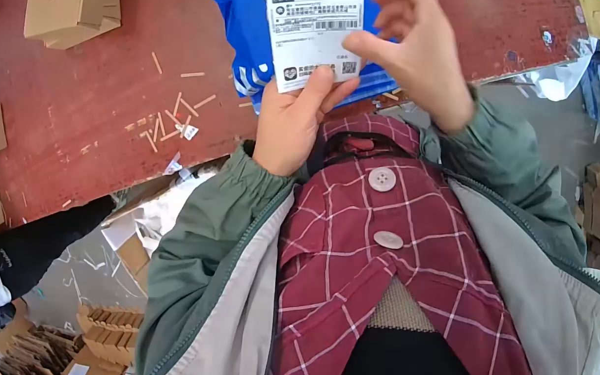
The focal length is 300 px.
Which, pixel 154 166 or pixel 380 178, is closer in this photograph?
pixel 380 178

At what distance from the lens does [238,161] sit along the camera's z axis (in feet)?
0.962

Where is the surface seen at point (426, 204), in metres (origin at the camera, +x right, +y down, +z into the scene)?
(0.103, 0.015, 0.230)

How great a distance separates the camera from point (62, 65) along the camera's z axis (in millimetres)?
519

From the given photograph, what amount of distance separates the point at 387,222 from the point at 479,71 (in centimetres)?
43.5

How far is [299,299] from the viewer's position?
0.204 metres

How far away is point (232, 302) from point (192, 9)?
516 mm

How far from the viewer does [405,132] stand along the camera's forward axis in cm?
44.7

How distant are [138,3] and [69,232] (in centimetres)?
120.8

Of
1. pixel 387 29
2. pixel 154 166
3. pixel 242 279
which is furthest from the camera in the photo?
pixel 154 166

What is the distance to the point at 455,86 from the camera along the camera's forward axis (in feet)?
0.711

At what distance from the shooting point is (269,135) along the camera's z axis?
27.3 cm

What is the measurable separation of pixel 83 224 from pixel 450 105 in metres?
1.606

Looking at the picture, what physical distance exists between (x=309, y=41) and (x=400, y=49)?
0.077 m

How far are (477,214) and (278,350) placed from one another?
18.7 cm

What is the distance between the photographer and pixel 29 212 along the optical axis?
68.8 cm

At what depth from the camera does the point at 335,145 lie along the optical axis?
1.377 ft

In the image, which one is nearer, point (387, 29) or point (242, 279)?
point (242, 279)

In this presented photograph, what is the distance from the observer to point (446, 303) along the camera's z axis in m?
0.169

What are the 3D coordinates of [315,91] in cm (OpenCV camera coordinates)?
(1.4, -8.4, 25.5)

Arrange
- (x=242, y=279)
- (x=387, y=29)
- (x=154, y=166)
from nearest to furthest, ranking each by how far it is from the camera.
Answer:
(x=242, y=279)
(x=387, y=29)
(x=154, y=166)

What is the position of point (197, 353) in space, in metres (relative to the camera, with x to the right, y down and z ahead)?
(-0.067, 0.116, 0.177)
